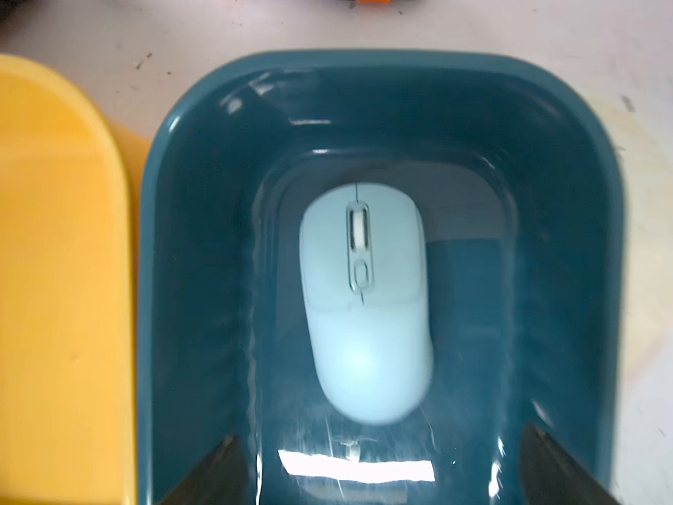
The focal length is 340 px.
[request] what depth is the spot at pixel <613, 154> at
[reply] 4.0 in
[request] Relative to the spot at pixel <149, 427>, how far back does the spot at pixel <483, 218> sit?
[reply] 1.4 in
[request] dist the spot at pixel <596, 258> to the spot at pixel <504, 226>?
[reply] 2.2 in
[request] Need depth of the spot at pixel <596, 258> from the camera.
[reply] 4.3 in
